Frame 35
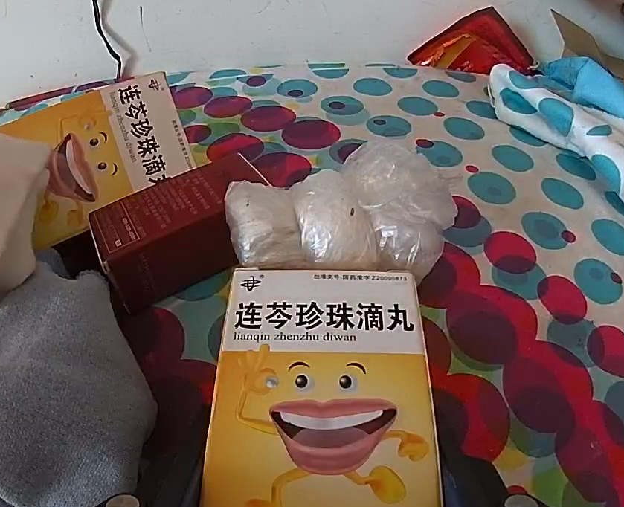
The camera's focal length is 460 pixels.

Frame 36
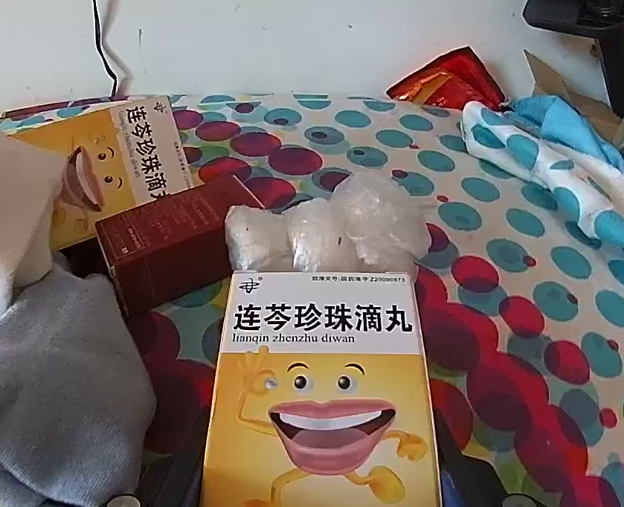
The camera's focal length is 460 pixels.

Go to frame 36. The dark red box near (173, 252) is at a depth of 156 millimeters.
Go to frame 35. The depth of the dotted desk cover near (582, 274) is 165 millimeters.
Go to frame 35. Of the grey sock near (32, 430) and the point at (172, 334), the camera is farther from the point at (172, 334).
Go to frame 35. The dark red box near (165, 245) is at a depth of 141 millimeters.
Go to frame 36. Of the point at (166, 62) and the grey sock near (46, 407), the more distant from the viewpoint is the point at (166, 62).
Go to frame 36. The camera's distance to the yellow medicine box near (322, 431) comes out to 93 millimeters.
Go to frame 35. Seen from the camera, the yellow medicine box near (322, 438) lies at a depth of 92 millimeters.
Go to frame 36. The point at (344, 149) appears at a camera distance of 269 millimeters.
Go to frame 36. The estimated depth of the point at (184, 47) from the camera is 294 millimeters.
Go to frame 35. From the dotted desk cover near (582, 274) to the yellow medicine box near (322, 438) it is 136 millimeters.
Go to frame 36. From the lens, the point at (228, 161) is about 249 millimeters away.
